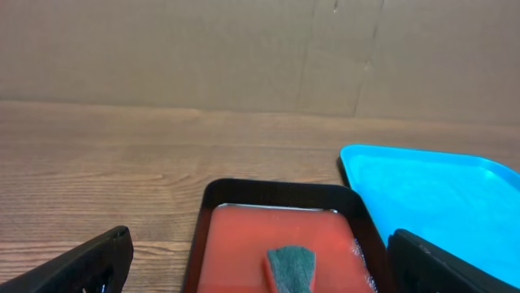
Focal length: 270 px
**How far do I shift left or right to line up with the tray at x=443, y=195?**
Right 27.6 centimeters

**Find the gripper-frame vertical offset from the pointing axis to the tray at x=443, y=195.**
Down 16.8 centimeters

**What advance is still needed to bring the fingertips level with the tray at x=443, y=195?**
25.3 centimeters

